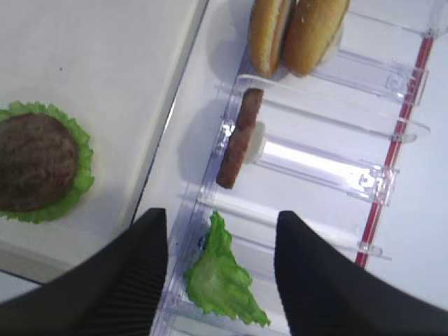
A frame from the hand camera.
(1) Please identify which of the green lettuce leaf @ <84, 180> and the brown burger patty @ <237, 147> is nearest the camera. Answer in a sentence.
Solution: It looks like the brown burger patty is nearer.
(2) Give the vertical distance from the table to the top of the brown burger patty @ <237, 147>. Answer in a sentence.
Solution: Its top is 97 millimetres up.
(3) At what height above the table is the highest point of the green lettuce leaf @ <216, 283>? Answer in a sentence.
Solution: It reaches 100 millimetres.
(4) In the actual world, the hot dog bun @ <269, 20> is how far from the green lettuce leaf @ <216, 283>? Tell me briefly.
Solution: 218 millimetres or so.
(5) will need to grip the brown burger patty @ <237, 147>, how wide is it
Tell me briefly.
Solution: Roughly 14 millimetres.
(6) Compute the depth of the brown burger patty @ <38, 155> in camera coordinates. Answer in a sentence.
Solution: The brown burger patty @ <38, 155> sits about 314 millimetres away.
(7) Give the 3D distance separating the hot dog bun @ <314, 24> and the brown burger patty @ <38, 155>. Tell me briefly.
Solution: Roughly 266 millimetres.
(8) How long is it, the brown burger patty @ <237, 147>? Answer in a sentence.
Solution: It measures roughly 81 millimetres.
